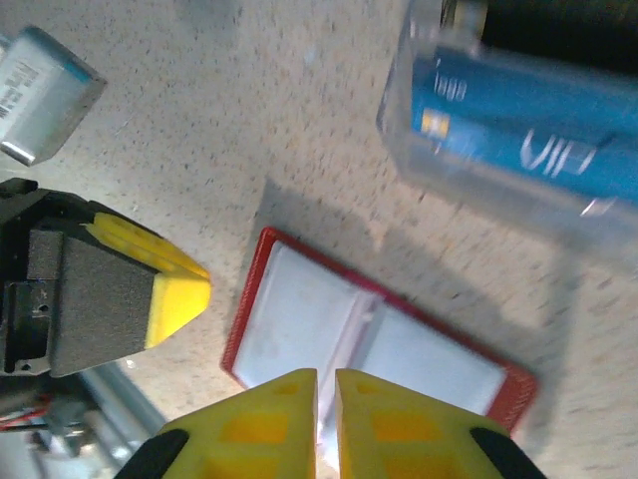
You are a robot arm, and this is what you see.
Please give distance of the surface at (271, 383) from the surface at (273, 142).
approximately 17.4 centimetres
Please give distance of the surface at (123, 180) from the surface at (458, 358).
approximately 28.5 centimetres
Please give distance of the surface at (23, 289) from the surface at (83, 243).
approximately 2.9 centimetres
